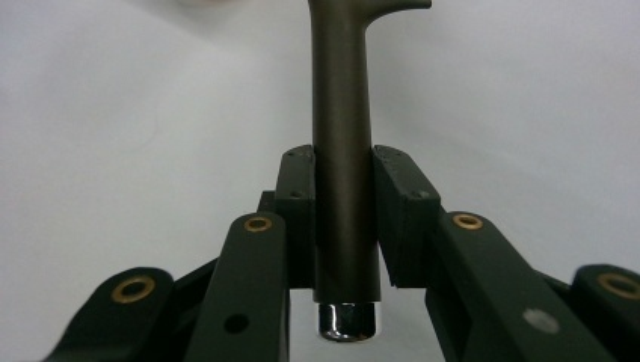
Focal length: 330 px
1. Find the depth of the shiny metal cap.
(A) 5.4 cm (B) 8.6 cm (C) 2.1 cm (D) 3.4 cm
B
2. From the shaft @ (343,151), how far is the shiny metal cap @ (346,320)?
(A) 2.2 cm (B) 9.6 cm (C) 4.6 cm
C
3. The shiny metal cap: how long? (Unit: cm)
1.5 cm
